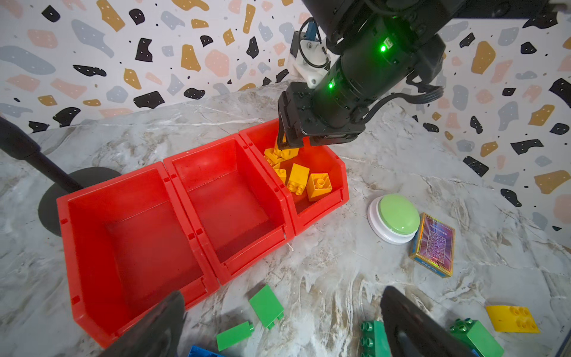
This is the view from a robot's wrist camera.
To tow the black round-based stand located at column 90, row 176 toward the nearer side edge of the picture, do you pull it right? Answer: No.
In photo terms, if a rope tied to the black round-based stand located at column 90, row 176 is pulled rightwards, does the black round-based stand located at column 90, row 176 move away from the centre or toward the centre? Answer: Toward the centre.
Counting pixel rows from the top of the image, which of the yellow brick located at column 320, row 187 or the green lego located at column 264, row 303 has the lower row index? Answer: The yellow brick.
